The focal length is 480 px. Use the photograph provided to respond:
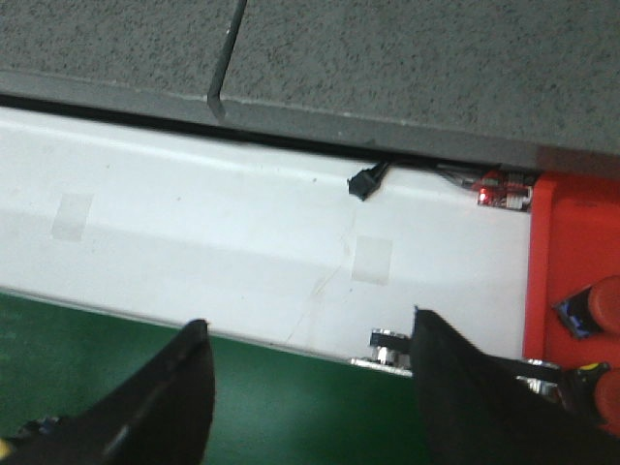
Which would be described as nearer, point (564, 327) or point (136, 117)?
point (564, 327)

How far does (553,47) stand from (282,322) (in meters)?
0.284

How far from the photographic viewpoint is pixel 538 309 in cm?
34.2

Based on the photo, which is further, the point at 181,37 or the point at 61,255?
the point at 61,255

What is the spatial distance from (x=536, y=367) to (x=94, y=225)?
37.1cm

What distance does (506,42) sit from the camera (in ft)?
1.108

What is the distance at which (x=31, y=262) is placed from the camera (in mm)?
430

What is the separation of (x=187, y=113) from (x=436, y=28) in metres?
0.200

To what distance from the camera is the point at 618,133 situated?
309 millimetres

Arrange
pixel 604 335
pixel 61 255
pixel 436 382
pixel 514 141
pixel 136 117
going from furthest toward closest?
pixel 136 117
pixel 61 255
pixel 604 335
pixel 514 141
pixel 436 382

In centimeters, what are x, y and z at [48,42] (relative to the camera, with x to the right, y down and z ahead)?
(-20.4, -14.2, 38.0)

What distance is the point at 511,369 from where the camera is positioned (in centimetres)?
30.0

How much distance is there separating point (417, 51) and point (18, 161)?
0.382 meters

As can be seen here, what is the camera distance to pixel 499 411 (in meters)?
0.071

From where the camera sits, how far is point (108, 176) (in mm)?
449

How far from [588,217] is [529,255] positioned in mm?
73

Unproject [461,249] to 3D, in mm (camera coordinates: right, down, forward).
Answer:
(127, 23, 392)

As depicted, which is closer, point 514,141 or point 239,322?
point 514,141

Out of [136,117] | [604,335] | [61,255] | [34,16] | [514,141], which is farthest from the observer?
[136,117]

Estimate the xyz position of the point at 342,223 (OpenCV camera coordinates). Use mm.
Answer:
(31, 2, 411)

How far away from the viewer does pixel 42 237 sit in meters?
0.437

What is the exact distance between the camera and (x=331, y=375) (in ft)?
1.010

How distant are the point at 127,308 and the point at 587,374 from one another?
1.143ft
